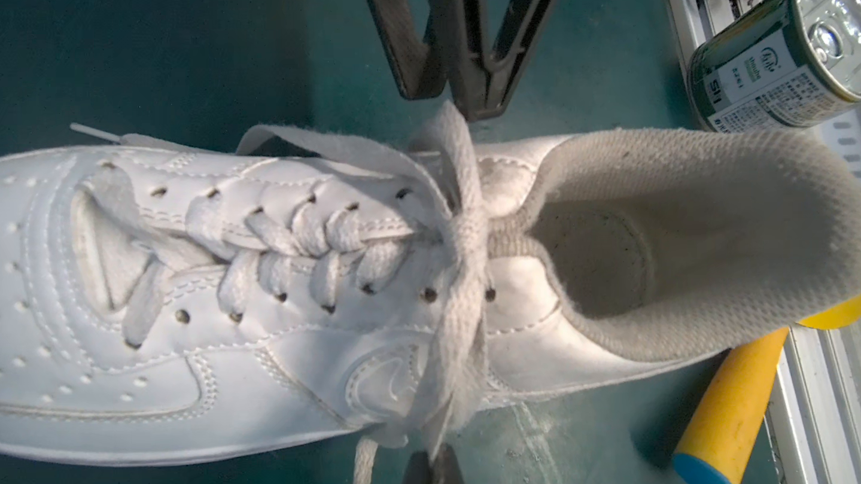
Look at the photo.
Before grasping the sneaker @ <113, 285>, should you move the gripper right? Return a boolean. false
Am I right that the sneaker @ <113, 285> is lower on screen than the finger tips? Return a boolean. False.
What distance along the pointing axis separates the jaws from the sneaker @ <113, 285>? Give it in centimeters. Roughly 2.2 cm ahead of the tips.
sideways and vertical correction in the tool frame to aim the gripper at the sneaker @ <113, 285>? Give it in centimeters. Move the gripper 7.6 cm to the left and 3.3 cm up.
